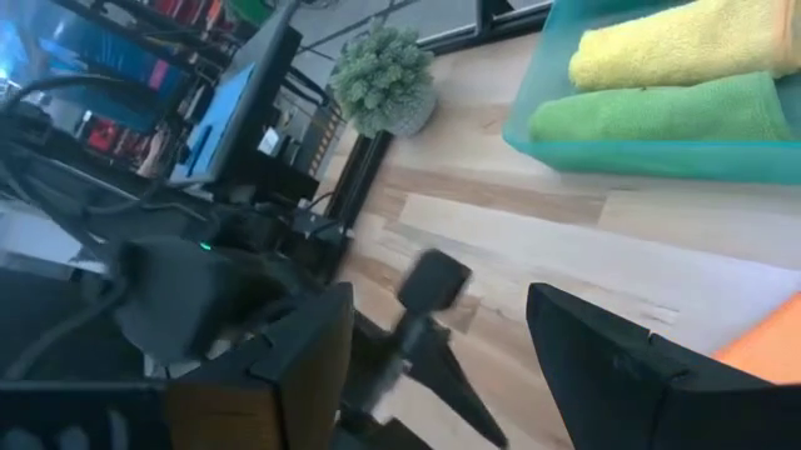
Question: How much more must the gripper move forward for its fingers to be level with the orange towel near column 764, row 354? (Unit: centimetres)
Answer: 10.0 cm

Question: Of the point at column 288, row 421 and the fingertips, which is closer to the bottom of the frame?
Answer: the point at column 288, row 421

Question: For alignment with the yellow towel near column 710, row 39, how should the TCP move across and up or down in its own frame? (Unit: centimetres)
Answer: right by 21.4 cm, then up by 8.1 cm

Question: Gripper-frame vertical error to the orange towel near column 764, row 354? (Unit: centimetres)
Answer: down by 9.7 cm

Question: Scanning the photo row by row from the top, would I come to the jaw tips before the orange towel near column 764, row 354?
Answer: yes

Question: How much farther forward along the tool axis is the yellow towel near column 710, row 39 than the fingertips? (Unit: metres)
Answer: 0.225 m

